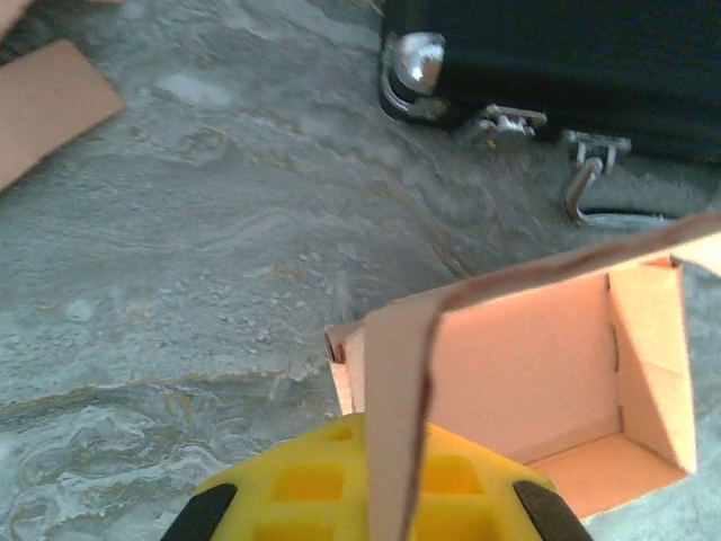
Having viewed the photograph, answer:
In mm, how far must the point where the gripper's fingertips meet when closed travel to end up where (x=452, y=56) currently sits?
131

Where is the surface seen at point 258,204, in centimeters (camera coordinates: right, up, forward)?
(-5.1, 3.2, 21.1)

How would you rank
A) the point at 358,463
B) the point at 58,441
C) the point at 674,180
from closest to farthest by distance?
the point at 358,463, the point at 58,441, the point at 674,180

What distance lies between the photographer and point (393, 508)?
5.7 centimetres

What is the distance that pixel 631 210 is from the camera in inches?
9.40

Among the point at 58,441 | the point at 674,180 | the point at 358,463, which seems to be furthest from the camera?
the point at 674,180

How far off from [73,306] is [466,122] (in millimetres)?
195

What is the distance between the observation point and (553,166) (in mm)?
232

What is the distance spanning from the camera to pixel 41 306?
7.75 inches

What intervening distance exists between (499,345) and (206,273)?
0.15m

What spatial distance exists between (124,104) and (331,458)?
0.20 metres

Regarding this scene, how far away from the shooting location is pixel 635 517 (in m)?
0.24

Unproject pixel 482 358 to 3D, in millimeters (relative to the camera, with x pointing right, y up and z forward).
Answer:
(57, -43, 217)

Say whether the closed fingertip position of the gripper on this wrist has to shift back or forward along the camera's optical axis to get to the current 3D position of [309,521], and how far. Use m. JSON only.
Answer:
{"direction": "back", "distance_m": 0.035}

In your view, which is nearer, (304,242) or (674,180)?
(304,242)

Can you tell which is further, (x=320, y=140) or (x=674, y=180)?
(x=674, y=180)

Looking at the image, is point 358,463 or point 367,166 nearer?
point 358,463

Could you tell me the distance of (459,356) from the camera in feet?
0.70

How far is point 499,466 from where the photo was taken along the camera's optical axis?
67 millimetres

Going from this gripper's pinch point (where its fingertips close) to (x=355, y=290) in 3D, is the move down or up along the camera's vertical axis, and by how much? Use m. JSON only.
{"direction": "up", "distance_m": 0.026}

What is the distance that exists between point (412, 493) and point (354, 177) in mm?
175

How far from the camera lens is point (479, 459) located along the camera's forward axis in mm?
69

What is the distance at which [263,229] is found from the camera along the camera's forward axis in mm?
211

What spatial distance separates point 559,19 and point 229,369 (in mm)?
201

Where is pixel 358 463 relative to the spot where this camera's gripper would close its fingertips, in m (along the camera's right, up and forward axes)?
(-0.002, 0.005, -0.024)

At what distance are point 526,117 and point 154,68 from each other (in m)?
0.17

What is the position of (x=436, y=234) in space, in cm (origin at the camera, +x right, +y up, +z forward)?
(3.6, 1.8, 22.4)
